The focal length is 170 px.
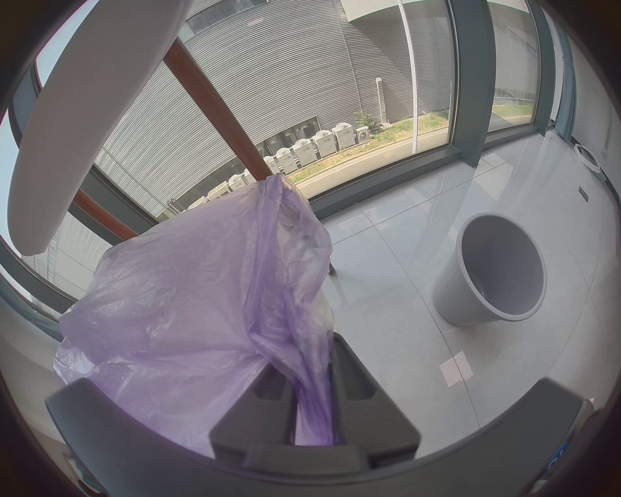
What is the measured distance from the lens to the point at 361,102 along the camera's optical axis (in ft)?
1.469

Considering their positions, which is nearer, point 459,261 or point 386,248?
point 459,261

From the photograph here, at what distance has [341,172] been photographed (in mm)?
655

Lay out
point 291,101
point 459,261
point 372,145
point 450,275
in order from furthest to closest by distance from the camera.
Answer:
point 372,145, point 291,101, point 450,275, point 459,261

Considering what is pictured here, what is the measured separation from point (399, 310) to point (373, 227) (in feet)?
0.995

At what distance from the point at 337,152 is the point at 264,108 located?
0.311 m

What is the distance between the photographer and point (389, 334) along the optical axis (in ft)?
1.339

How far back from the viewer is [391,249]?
1.745 ft

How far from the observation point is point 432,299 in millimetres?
410

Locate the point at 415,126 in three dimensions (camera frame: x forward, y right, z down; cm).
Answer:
(54.9, 44.9, -52.5)

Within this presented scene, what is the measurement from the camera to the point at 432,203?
56.2 centimetres

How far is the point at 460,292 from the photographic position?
9.62 inches

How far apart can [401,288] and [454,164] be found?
71.0 centimetres

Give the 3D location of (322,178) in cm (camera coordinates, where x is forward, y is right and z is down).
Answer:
(65.2, 4.9, -28.7)

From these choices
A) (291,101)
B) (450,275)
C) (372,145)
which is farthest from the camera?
(372,145)

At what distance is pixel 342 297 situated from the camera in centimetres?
50.6

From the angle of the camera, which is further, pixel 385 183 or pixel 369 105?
pixel 385 183

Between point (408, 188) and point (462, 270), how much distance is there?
20.77 inches

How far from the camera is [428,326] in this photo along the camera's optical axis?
380mm

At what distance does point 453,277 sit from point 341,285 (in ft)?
1.068

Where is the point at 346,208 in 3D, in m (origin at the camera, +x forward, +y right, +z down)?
(0.683, 0.149, -0.167)

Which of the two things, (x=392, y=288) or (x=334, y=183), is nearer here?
(x=392, y=288)

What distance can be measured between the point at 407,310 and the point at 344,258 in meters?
0.261
